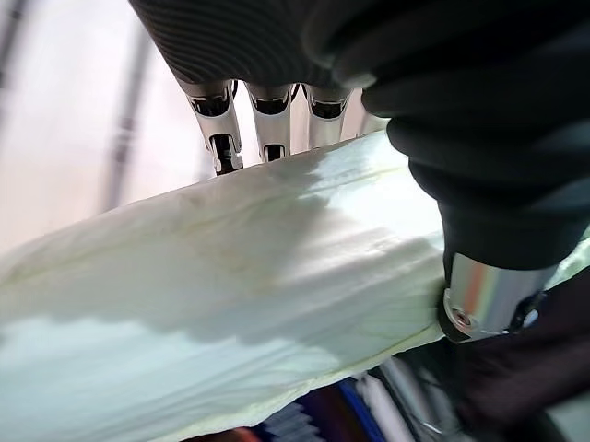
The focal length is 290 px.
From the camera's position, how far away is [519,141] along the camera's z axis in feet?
0.145

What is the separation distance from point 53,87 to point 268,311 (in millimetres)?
201

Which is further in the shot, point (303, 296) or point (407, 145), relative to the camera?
point (303, 296)

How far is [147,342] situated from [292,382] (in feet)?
0.173

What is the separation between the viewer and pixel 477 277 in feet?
0.284

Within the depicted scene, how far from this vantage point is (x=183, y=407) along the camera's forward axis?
0.102 meters

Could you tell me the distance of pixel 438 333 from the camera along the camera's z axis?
0.116m

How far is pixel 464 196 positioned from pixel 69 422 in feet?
0.442

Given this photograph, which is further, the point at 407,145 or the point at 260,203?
the point at 260,203

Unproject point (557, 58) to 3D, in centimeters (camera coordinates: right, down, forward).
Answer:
(3.3, -2.3, 3.7)

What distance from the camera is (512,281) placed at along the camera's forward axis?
0.081 meters

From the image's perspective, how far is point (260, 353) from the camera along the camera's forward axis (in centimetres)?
10.0

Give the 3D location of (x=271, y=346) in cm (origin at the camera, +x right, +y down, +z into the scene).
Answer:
(-1.0, 3.7, 10.0)

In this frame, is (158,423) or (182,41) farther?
(158,423)

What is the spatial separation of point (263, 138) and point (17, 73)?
0.151 m

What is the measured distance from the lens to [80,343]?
9.0cm

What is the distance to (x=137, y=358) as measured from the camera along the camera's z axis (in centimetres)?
9.3

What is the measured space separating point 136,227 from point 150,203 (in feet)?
0.034

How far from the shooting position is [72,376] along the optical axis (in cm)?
9.1

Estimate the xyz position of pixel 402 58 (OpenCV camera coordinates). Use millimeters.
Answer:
(16, -28, 45)
